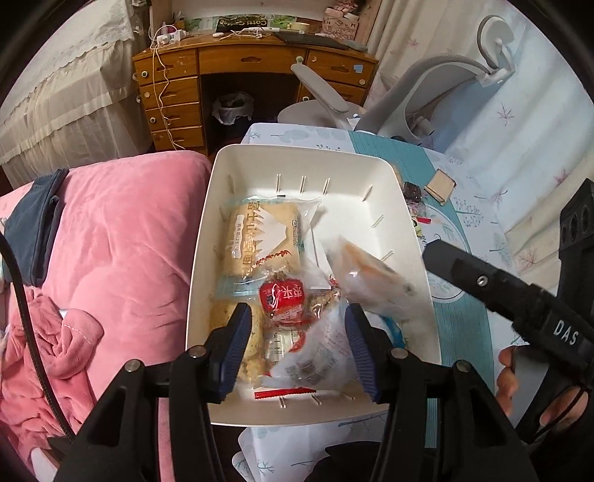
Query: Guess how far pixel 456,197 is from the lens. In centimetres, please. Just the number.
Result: 44.3
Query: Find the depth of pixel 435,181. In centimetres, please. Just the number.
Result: 42.7
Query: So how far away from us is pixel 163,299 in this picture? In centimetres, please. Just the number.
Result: 38.9
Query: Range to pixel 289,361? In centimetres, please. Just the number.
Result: 19.2
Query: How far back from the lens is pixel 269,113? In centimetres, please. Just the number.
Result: 136.7
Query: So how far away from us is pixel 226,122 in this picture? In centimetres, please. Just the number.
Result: 119.2
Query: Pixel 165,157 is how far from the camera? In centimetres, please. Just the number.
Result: 51.1
